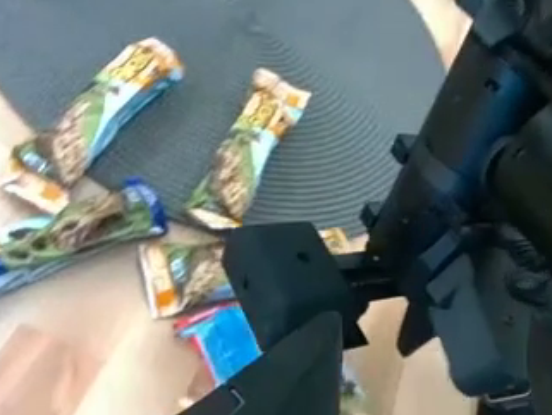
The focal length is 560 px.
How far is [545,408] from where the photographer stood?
0.087m

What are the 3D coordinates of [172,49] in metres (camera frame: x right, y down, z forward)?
(-0.069, -0.110, 0.415)

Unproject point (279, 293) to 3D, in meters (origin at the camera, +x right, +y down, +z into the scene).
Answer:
(0.002, 0.034, 0.224)

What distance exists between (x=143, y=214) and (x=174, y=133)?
0.222ft

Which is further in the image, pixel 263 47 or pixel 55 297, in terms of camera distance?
pixel 263 47

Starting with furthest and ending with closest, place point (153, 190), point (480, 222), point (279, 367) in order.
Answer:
point (153, 190) → point (480, 222) → point (279, 367)

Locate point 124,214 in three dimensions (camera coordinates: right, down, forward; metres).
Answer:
(-0.083, 0.004, 0.334)

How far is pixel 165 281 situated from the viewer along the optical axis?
338 millimetres

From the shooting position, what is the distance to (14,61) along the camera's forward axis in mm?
367

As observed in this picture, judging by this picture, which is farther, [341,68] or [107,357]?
[341,68]

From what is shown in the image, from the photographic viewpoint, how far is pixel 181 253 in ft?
1.126

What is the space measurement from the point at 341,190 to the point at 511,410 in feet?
0.647

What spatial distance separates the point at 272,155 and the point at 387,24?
0.216 m

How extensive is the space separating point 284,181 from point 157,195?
88mm

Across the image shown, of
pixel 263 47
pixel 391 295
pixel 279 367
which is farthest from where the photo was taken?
pixel 263 47

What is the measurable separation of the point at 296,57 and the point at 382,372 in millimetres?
256

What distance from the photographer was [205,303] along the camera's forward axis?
13.29 inches

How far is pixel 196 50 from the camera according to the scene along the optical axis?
1.388 ft

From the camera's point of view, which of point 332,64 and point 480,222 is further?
point 332,64

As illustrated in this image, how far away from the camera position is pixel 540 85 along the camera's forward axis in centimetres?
18.0

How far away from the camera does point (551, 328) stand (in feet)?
0.290

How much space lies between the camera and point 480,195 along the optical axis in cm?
21.1

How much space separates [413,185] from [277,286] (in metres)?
0.071
